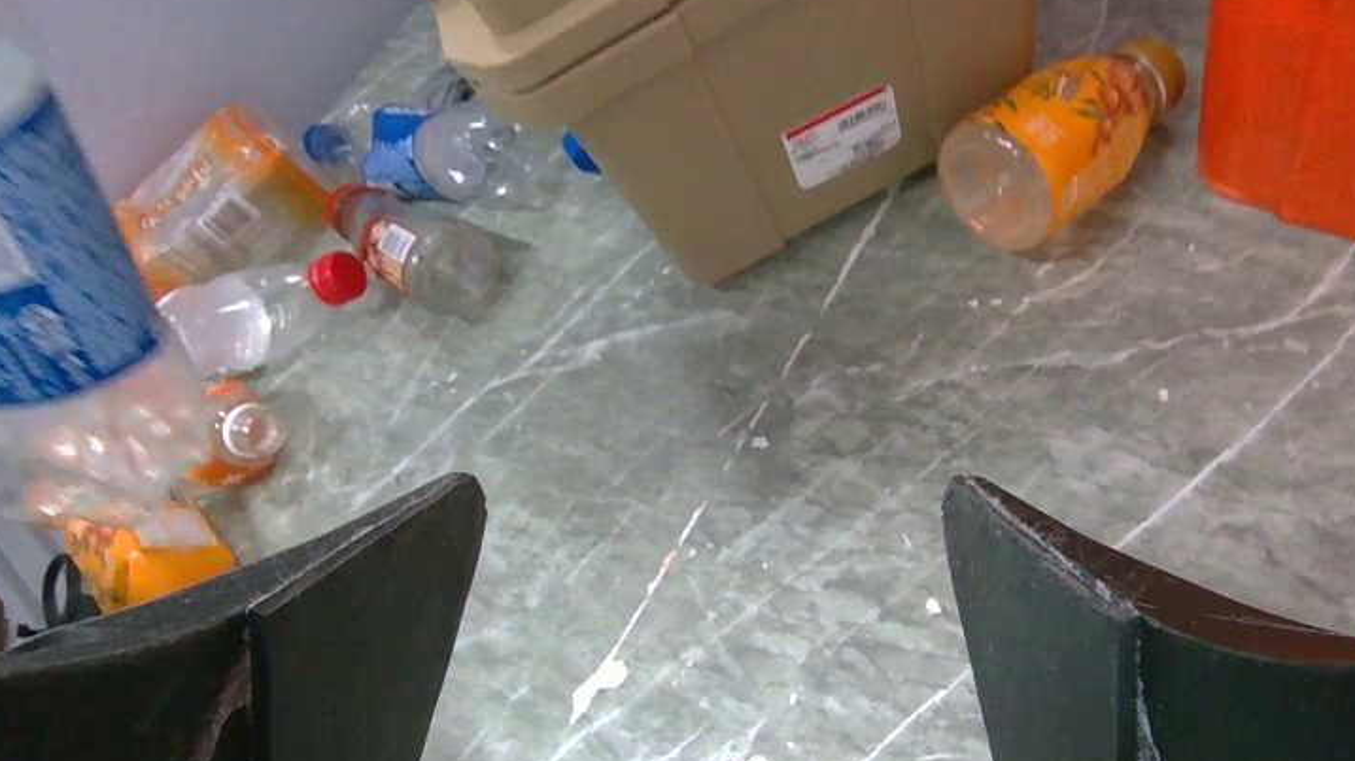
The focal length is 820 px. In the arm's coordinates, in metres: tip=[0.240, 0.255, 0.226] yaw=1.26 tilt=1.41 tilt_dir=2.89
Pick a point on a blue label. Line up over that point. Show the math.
Blue label: pixel (42, 310)
Where the gripper would land: (924, 697)
Offset right in the image ≈ -0.160 m
Offset up in the image ≈ 0.056 m
Image right, in the arm's axes = (cos(yaw), sin(yaw)) = (cos(1.26), sin(1.26)) = (0.306, 0.952)
Image up, in the arm's axes = (-sin(yaw), cos(yaw)) = (-0.952, 0.306)
Move = offset right · image right + offset up · image up = -0.160 · (0.306, 0.952) + 0.056 · (-0.952, 0.306) = (-0.102, -0.135) m
Target = tip + move = (0.240, 0.255) + (-0.102, -0.135) = (0.138, 0.120) m
Length of the move = √((-0.102)² + (-0.135)²) = 0.169 m
Lined up before the move (within 0.02 m)? 0.169 ≥ 0.02, so no
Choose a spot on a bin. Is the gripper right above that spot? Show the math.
Bin: pixel (760, 72)
Where the gripper would land: (924, 697)
Offset right in the image ≈ -0.019 m
Offset up in the image ≈ 0.223 m
Image right, in the arm's axes = (cos(yaw), sin(yaw)) = (cos(1.26), sin(1.26)) = (0.306, 0.952)
Image up, in the arm's axes = (-sin(yaw), cos(yaw)) = (-0.952, 0.306)
Move = offset right · image right + offset up · image up = -0.019 · (0.306, 0.952) + 0.223 · (-0.952, 0.306) = (-0.218, 0.050) m
Target = tip + move = (0.240, 0.255) + (-0.218, 0.050) = (0.022, 0.305) m
Length of the move = √((-0.218)² + 0.050²) = 0.224 m
Lined up (within 0.02 m)? 0.224 ≥ 0.02, so no
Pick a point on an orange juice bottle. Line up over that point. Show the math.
Orange juice bottle: pixel (1038, 153)
Where the gripper would land: (924, 697)
Offset right in the image ≈ 0.081 m
Offset up in the image ≈ 0.193 m
Image right, in the arm's axes = (cos(yaw), sin(yaw)) = (cos(1.26), sin(1.26)) = (0.306, 0.952)
Image up, in the arm's axes = (-sin(yaw), cos(yaw)) = (-0.952, 0.306)
Move = offset right · image right + offset up · image up = 0.081 · (0.306, 0.952) + 0.193 · (-0.952, 0.306) = (-0.159, 0.136) m
Target = tip + move = (0.240, 0.255) + (-0.159, 0.136) = (0.081, 0.391) m
Length of the move = √((-0.159)² + 0.136²) = 0.209 m
Lined up before the move (within 0.02 m)? 0.209 ≥ 0.02, so no
